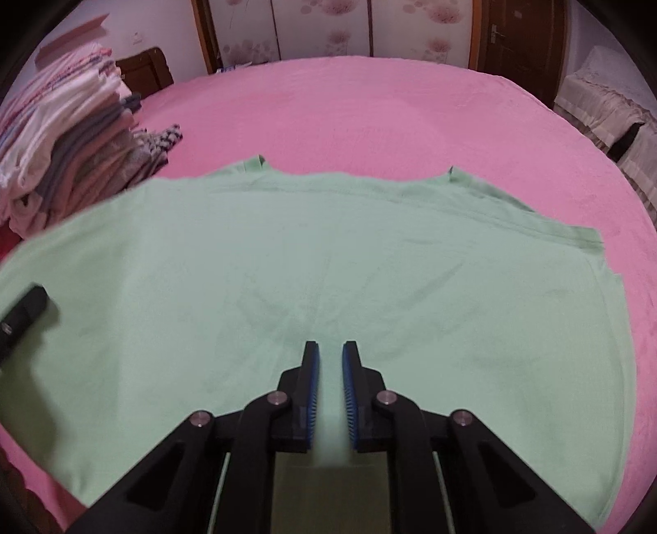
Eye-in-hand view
<question>farther from camera: point (302, 202) than the pink bed cover at (369, 110)? Answer yes or no.</question>
<answer>No</answer>
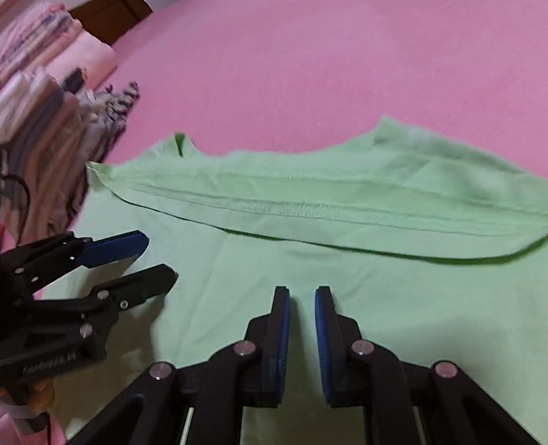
<question>farther from camera: point (360, 26) than point (440, 366)? Answer yes or no.</question>
<answer>Yes</answer>
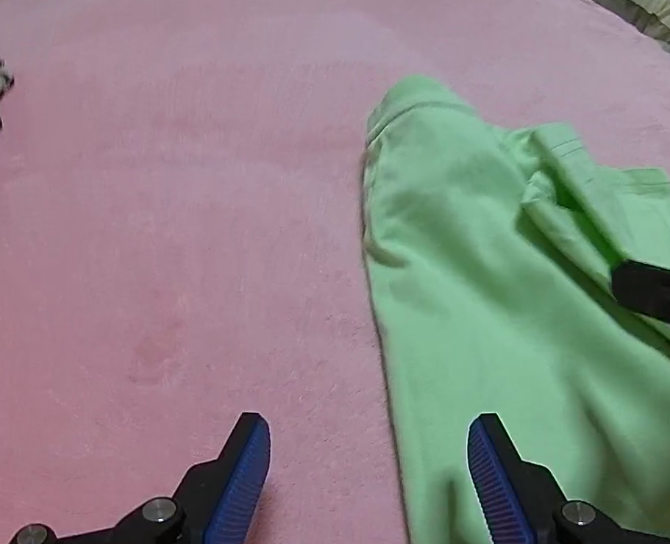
<question>farther from camera: point (35, 219) than point (76, 414)? Answer yes or no.</question>
<answer>Yes</answer>
